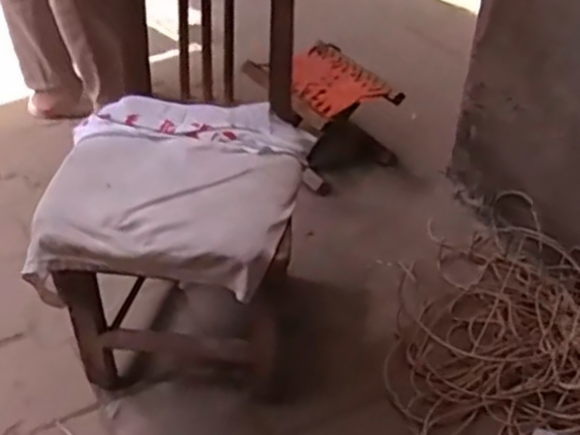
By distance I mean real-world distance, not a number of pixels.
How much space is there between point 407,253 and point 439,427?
397mm

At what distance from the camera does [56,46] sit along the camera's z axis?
1.642 meters

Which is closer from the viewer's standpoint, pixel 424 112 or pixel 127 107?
pixel 127 107

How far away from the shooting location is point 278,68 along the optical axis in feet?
3.576

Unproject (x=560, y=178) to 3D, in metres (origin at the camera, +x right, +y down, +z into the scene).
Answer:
(0.485, -0.070, 1.257)

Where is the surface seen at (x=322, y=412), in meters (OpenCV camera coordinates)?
(0.052, 0.305, 1.077)

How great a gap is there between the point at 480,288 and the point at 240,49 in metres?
0.767

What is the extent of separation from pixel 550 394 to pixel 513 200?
420 millimetres

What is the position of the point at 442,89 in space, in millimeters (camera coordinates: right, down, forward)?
(387, -322, 1802)

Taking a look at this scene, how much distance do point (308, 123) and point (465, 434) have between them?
70.8 centimetres

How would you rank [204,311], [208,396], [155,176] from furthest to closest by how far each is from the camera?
1. [204,311]
2. [208,396]
3. [155,176]

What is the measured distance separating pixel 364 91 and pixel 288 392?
72.1 cm

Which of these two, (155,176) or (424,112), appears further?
(424,112)

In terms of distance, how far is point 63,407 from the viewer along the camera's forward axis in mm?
1083

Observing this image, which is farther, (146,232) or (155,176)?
(155,176)

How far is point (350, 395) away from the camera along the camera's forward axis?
109.9 cm

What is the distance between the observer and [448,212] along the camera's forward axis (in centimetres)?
151.4

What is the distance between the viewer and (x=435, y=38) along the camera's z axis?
2235mm

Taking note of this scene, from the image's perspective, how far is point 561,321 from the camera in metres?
1.217

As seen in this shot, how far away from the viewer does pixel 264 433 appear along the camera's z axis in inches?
41.32

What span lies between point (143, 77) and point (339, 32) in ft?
3.174

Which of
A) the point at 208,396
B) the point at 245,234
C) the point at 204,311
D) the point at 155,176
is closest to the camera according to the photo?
the point at 245,234

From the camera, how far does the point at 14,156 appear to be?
164.7 centimetres
